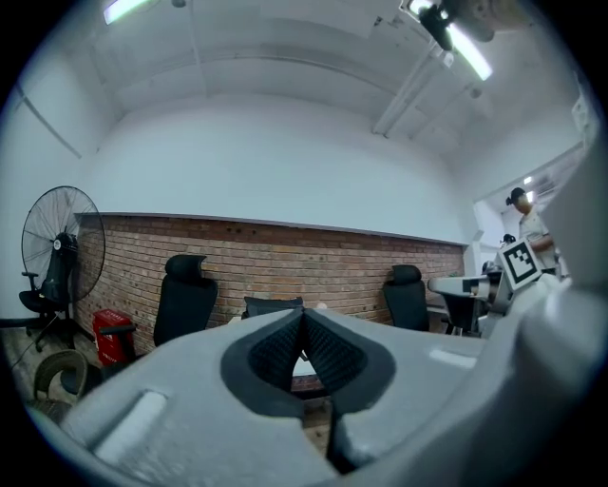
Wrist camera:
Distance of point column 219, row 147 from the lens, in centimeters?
I'd say 97.0cm.
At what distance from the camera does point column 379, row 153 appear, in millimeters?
Its depth is about 1335mm.
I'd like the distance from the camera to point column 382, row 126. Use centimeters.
About 136.7cm.
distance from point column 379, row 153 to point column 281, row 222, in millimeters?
Looks like 1352mm.
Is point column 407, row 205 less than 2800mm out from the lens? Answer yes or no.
yes
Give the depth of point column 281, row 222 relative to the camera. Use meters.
The camera is 0.969m from point column 281, row 222.
